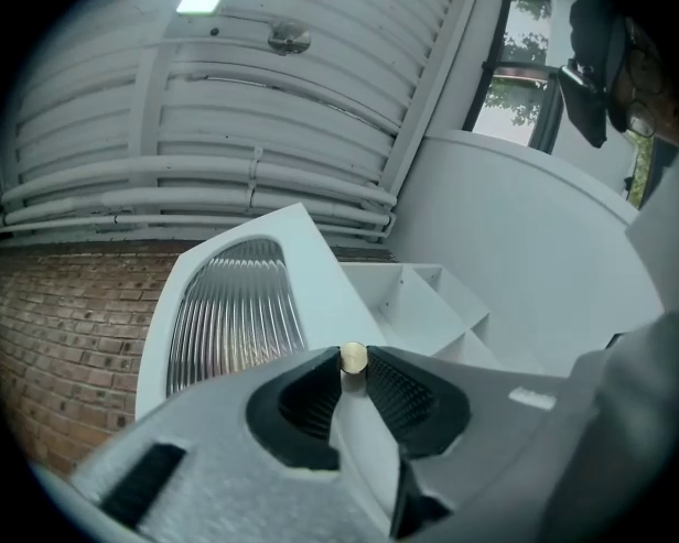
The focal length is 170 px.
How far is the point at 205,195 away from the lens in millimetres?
663

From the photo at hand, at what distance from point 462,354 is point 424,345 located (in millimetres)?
144

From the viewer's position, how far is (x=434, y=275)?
76.4cm

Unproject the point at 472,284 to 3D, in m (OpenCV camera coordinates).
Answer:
(0.855, 0.090, 0.895)

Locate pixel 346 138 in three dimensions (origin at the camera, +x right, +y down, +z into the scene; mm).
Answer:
(48, -1041, 1081)

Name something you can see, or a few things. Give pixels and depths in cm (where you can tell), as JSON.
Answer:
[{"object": "door", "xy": [320, 273]}, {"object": "small round brass knob", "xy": [354, 360]}, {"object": "cabinet", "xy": [431, 303], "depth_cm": 52.2}]

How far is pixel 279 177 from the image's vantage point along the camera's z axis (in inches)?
30.22

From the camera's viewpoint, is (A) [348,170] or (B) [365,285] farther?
(A) [348,170]

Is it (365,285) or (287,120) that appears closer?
(365,285)

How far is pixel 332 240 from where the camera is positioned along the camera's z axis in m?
1.270

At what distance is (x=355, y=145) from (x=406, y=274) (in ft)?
3.821

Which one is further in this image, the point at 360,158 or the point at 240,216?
the point at 360,158

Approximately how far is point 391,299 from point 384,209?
913mm

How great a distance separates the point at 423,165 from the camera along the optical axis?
44.32 inches

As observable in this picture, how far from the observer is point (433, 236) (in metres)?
1.130

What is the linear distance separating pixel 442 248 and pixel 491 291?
44.3 centimetres

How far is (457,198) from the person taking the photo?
933 millimetres

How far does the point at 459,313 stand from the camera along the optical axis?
2.179ft
